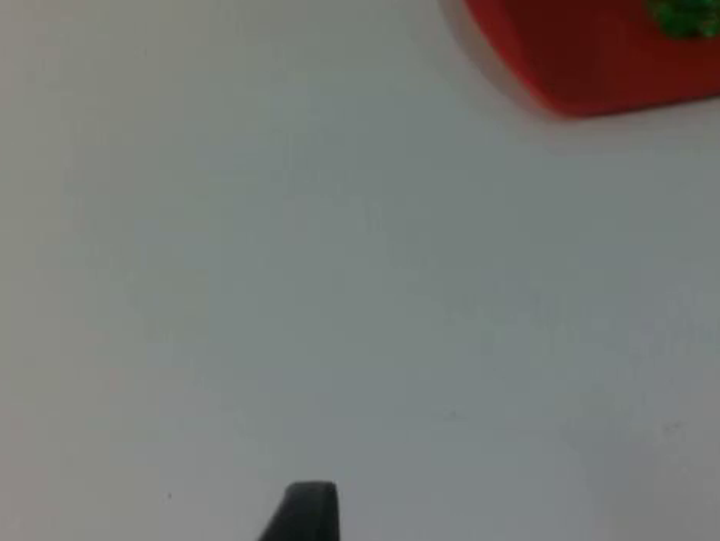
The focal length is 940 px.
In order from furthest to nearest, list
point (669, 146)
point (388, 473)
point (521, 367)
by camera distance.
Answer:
point (669, 146), point (521, 367), point (388, 473)

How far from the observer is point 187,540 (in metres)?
0.43

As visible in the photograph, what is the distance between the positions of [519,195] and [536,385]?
0.14 metres

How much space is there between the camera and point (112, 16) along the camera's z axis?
0.70 meters

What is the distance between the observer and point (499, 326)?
49.9cm

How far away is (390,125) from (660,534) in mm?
303

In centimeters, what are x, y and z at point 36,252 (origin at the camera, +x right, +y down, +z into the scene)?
(-18.6, -1.0, 54.8)

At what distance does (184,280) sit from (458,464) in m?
0.19

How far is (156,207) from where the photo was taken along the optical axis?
0.57 metres

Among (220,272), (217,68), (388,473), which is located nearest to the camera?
(388,473)

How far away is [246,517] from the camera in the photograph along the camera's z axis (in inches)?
17.10

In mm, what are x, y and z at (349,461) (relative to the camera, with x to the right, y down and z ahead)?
(-5, 91, 451)

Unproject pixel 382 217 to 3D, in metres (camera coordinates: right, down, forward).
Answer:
(0.013, -0.031, 0.555)

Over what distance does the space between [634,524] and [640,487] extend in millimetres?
19

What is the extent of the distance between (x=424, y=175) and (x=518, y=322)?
122 mm

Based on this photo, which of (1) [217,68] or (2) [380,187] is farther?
(1) [217,68]

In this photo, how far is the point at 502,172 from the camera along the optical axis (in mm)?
575

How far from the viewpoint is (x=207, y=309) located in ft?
1.69

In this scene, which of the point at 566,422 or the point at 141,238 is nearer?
the point at 566,422

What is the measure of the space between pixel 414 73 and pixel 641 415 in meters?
0.29

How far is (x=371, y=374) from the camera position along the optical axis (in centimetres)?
48.2

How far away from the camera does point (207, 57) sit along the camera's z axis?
26.06 inches

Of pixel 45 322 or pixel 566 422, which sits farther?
pixel 45 322
